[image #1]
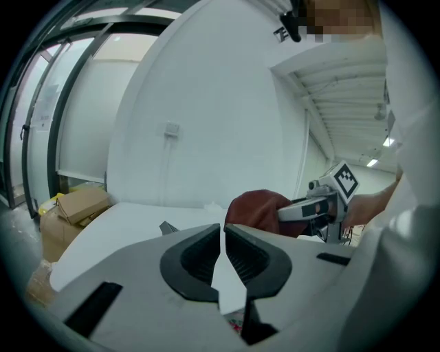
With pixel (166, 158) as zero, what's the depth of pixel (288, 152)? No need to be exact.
69 centimetres
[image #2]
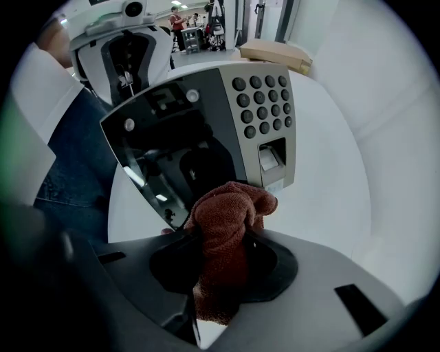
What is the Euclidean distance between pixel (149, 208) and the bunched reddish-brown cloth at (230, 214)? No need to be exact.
13 centimetres
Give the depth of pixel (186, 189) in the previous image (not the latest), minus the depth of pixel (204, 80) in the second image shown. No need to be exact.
64 centimetres
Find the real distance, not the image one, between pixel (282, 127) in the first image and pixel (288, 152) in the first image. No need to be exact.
38 centimetres
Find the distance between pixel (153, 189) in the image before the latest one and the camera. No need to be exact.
60 centimetres
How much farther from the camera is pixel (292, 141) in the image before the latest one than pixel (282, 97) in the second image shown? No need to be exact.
125 centimetres
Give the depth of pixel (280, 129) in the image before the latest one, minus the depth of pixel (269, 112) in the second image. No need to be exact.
104 centimetres
